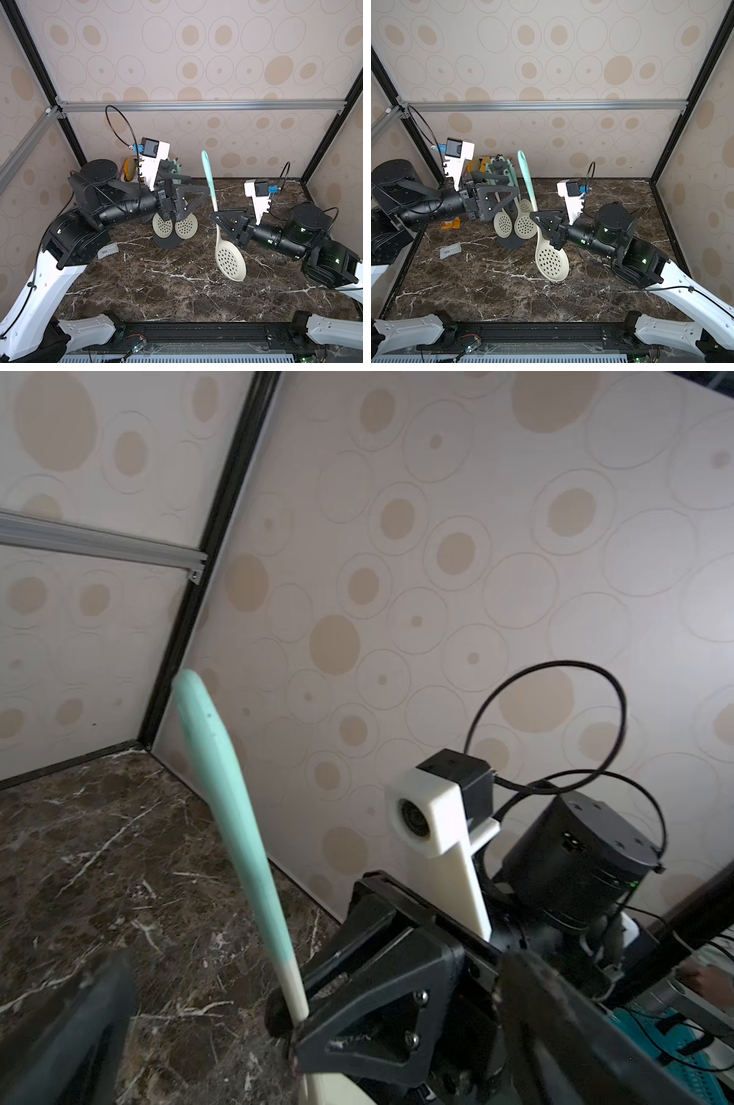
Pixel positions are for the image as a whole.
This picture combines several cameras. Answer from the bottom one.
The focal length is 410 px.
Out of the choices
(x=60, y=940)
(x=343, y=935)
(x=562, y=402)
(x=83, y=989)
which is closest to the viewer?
(x=83, y=989)

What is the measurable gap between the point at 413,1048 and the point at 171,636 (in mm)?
876

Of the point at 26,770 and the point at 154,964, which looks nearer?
the point at 154,964

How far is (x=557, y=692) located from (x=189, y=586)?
715 mm

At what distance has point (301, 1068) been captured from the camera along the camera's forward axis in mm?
164

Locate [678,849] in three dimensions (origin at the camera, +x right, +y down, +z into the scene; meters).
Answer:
(0.460, 0.156, 0.686)

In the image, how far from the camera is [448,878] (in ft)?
0.709

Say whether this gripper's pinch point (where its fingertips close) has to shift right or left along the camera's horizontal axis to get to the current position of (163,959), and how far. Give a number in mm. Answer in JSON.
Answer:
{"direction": "left", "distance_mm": 298}

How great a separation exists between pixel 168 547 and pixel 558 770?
2.498 feet

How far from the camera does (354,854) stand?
869 mm

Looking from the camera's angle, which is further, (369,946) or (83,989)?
(369,946)

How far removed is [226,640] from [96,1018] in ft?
2.790

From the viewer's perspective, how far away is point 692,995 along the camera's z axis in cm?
69.8

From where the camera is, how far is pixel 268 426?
72.4 centimetres

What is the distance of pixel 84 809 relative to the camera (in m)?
0.699

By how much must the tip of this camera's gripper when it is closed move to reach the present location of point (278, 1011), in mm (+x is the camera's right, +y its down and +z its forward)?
(-27, 63, 83)

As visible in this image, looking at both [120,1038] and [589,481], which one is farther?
[589,481]

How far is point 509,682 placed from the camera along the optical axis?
673 mm

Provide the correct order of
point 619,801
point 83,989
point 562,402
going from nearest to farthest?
point 83,989 → point 562,402 → point 619,801

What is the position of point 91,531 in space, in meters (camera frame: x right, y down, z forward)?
(-0.410, -0.286, 0.558)

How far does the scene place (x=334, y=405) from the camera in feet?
2.245

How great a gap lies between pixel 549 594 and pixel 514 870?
1.658 feet

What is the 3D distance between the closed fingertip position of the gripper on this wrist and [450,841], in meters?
0.115

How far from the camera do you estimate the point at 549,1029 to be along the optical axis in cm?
8.3

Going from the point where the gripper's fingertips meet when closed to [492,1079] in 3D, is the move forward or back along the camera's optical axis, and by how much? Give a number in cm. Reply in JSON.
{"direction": "forward", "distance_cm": 10.7}

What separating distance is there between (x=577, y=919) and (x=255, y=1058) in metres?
0.531

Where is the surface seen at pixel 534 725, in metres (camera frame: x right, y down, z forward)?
(0.263, -0.018, 0.707)
